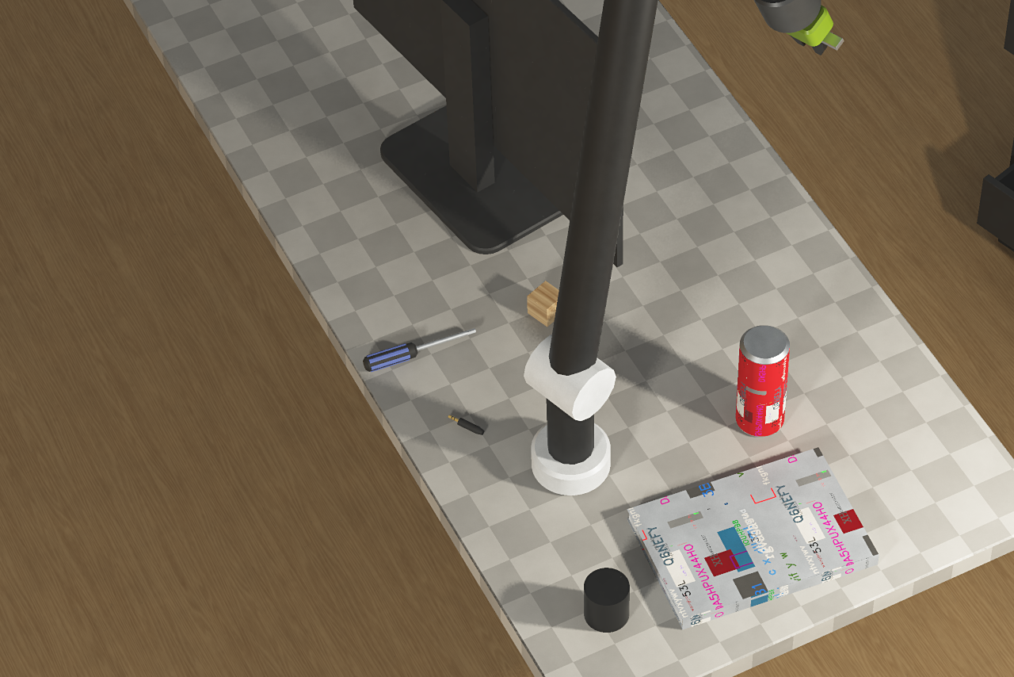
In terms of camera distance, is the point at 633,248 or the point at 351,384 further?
the point at 351,384

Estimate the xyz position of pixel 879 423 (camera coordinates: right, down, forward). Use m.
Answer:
(0.406, 0.093, 3.284)

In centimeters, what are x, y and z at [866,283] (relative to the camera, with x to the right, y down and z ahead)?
(40.6, -6.2, 341.2)

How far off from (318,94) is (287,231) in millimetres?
219

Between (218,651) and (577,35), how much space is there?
4.338ft

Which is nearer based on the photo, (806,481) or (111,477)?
(806,481)

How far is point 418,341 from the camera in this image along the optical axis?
337.4cm

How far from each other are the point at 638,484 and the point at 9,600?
1.280 metres

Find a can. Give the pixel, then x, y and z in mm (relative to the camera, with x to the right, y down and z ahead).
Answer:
(762, 380), at (271, 45, 3196)

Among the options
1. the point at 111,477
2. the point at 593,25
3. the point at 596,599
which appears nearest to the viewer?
the point at 596,599

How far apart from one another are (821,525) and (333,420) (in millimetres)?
1336

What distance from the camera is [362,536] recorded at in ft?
13.931

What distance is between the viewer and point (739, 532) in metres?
3.175

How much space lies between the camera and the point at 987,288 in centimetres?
450.6

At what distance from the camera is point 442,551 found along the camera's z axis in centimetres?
422.6

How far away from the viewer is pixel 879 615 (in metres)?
4.140

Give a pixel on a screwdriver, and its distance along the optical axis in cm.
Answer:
(403, 352), 334.3 cm

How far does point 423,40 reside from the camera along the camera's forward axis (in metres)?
3.485

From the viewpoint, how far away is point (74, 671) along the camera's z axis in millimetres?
4114
